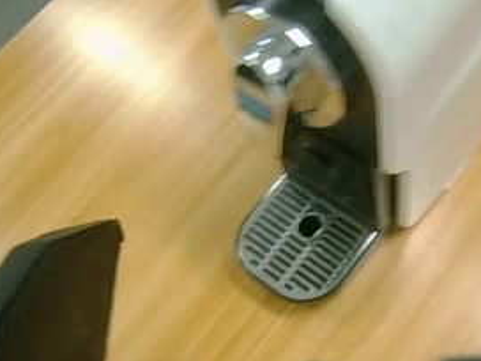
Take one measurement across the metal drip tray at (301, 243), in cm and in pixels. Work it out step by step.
True span: about 8.3 cm
Opposite edges: (251, 211), (347, 275)
Apparent span = sqrt((347 - 251)^2 + (275 - 211)^2) = 115 px
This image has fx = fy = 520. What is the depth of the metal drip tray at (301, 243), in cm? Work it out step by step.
Distance from the camera = focal length * true span / apparent span = 520 * 8.3 / 115 = 37.5 cm
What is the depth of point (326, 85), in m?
0.22
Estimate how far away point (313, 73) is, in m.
0.22
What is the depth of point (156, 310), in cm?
38.5
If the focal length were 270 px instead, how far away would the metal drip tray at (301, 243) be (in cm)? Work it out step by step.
Distance from the camera = focal length * true span / apparent span = 270 * 8.3 / 115 = 19.5 cm
